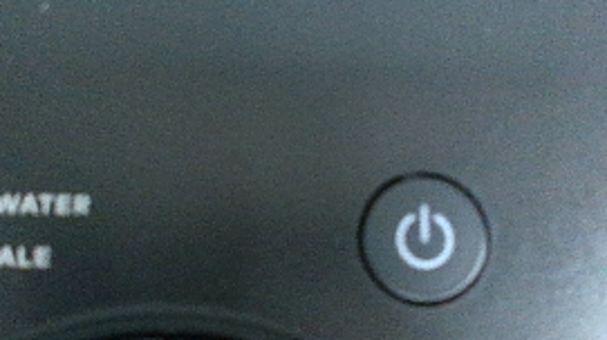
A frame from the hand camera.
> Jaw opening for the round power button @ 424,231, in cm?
1.2 cm
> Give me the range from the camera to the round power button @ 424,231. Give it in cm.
6.5 cm
